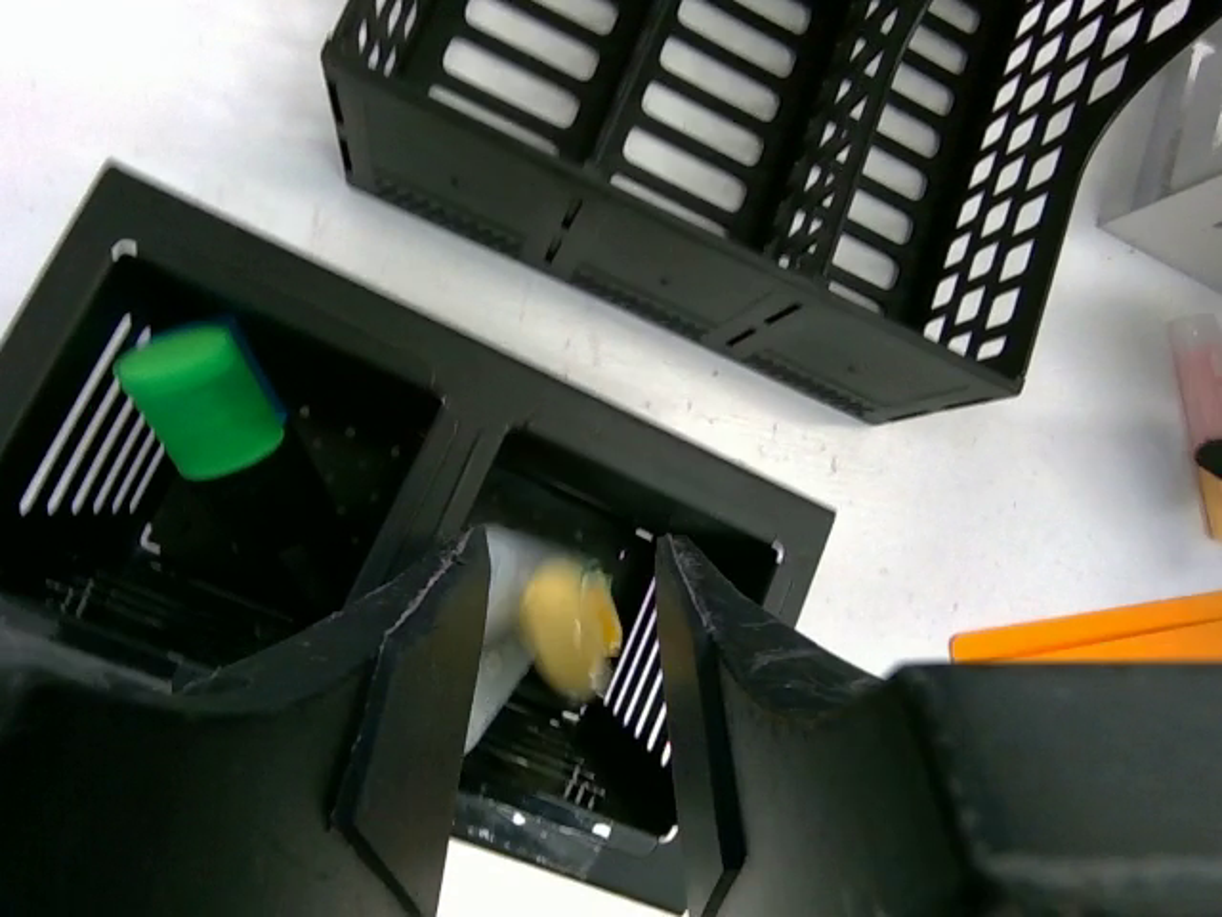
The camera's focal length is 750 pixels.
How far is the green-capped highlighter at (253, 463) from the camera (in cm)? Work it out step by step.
Physical size ~ 2.8 cm
Edge pixels: (201, 500), (293, 437)
Size in pixels = sqrt((293 - 201)**2 + (500 - 437)**2) = 112 px
Distance = focal length * physical size / size in pixels = 750 * 2.8 / 112 = 18.8 cm
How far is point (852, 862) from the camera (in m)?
0.041
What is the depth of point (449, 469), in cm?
17.2
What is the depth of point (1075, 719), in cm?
3.2
